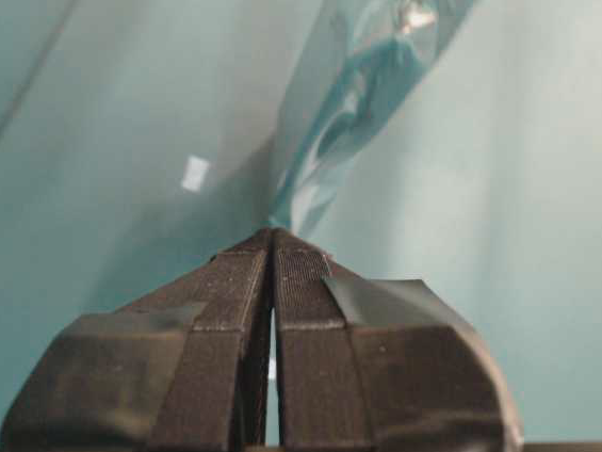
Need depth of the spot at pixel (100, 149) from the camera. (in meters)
~0.305 m
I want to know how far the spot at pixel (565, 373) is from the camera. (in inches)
~12.5 in
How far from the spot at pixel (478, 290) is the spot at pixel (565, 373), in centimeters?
~5.4 cm
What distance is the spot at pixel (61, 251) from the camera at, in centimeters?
~27.5 cm
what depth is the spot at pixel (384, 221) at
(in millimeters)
~330 mm
